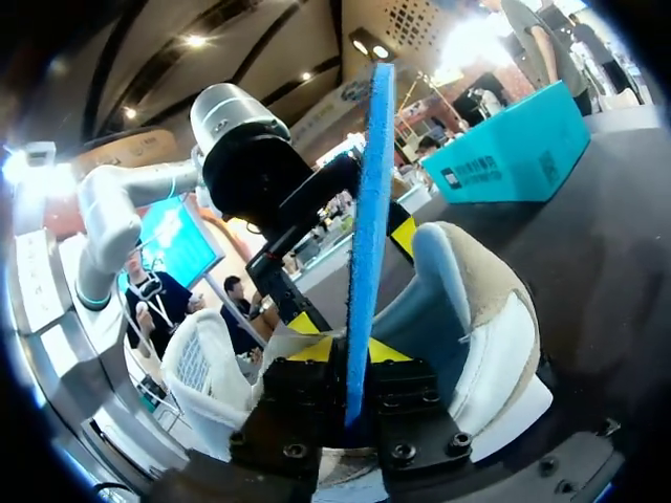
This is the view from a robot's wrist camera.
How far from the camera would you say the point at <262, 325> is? 1.808 m
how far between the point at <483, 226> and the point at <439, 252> 0.301 m
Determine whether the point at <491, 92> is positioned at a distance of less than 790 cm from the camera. yes
